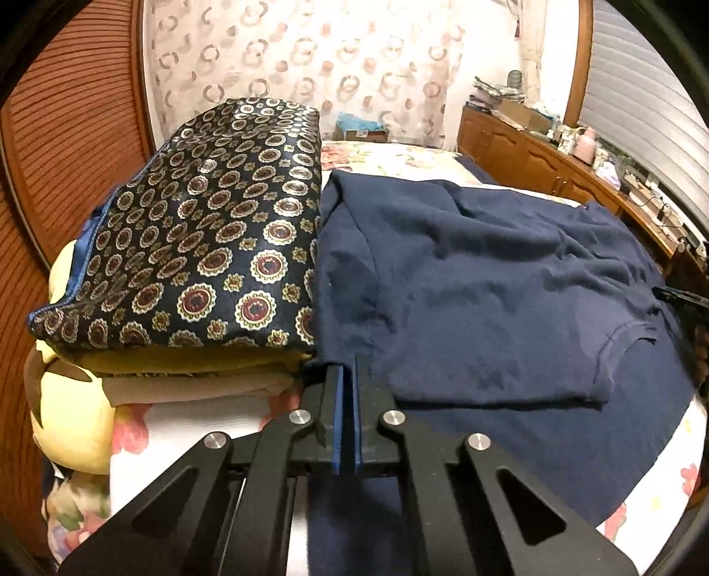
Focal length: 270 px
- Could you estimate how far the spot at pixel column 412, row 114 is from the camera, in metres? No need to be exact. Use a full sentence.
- In camera coordinates, the spot at pixel column 412, row 114 has a depth of 1.62 m.
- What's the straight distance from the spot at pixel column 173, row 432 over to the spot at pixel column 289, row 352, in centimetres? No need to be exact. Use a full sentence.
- Measured point to point, the spot at pixel column 173, row 432 and the spot at pixel column 289, row 352 are 8 cm apart.
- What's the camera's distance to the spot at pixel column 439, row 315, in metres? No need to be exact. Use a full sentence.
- From the viewpoint of this photo, the spot at pixel column 439, row 315 is 0.15 m away.
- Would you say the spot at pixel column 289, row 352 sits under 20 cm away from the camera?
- Yep
